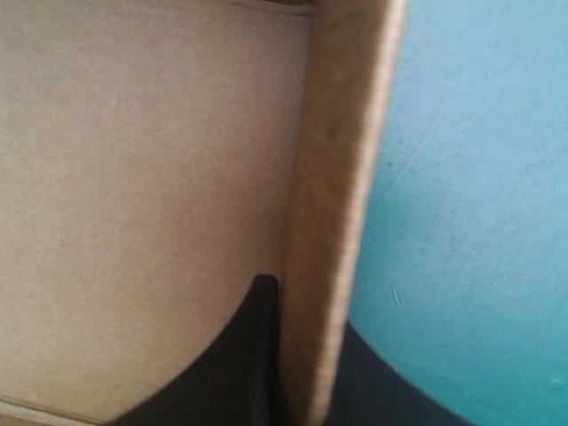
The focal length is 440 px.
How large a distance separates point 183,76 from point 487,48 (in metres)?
0.117

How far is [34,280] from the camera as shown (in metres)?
0.191

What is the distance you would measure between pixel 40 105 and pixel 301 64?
0.359 ft

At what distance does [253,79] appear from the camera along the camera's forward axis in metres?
0.172

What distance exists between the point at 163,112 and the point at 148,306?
8.4 centimetres

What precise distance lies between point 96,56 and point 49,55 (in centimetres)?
1.8

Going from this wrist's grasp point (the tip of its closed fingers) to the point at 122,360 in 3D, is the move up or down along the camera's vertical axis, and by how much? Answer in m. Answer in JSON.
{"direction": "down", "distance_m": 0.042}

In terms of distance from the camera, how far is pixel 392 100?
0.173 meters

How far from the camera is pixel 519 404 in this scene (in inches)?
7.43

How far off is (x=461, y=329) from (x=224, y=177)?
118 mm

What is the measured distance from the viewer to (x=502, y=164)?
6.80 inches

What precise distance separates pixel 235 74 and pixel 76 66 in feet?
0.212

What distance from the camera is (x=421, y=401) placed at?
0.066 m

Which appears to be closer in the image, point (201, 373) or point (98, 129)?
point (201, 373)

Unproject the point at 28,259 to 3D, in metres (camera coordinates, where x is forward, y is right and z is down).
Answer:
(0.189, -0.109, 0.029)

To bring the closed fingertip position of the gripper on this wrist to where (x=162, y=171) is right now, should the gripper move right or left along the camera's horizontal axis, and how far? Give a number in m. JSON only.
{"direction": "left", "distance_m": 0.052}

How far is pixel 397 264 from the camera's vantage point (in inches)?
7.26

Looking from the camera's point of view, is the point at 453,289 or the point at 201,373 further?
the point at 453,289

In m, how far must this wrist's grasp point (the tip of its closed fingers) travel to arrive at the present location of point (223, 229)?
0.070

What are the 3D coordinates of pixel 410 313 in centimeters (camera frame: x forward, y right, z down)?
(18.7, 5.4, 5.2)

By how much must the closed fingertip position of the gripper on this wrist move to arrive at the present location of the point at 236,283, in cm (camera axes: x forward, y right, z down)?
(6.3, -2.1, 0.6)

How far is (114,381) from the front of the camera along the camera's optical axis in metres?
0.197

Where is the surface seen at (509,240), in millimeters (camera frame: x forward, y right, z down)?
(178, 91, 20)

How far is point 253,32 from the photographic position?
0.169 metres
